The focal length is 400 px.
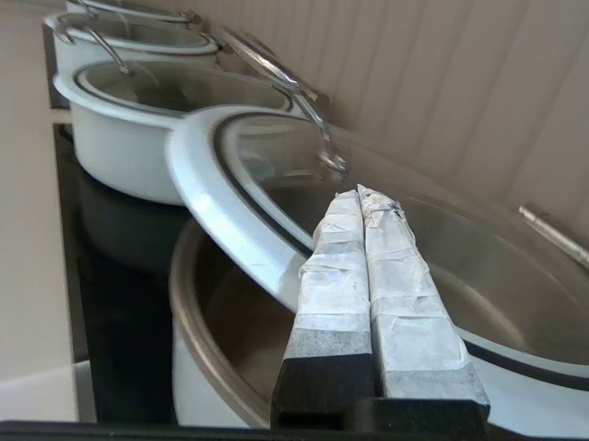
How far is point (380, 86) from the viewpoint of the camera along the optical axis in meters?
0.615

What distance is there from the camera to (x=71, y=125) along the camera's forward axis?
0.722 m

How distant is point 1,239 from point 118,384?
0.239m

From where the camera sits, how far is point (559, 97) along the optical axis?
378 millimetres

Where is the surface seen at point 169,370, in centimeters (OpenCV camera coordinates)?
(-9.7, 11.8, 31.8)

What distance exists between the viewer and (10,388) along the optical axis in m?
0.287

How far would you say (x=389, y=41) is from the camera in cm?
58.9

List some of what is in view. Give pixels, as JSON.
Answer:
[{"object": "lid", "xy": [223, 202]}]

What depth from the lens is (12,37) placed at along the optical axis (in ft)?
3.785

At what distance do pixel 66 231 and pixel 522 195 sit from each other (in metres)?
0.509

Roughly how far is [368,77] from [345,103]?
7.0 centimetres

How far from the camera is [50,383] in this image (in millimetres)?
294

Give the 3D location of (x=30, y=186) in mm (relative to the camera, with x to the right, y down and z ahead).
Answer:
(-335, -43, 532)

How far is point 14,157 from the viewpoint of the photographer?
59.7 cm

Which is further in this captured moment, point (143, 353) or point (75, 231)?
point (75, 231)

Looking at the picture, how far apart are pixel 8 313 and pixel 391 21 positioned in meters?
0.582

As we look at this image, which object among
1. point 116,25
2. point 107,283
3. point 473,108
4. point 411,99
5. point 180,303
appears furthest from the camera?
point 116,25
